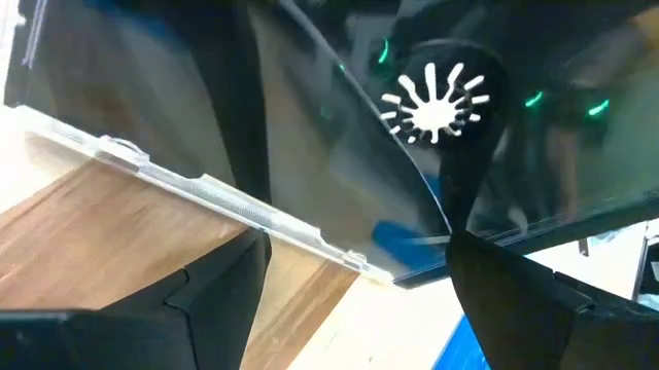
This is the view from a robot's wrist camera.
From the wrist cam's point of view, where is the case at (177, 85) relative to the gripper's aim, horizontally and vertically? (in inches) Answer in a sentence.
Translate 2 inches left and 2 inches up.
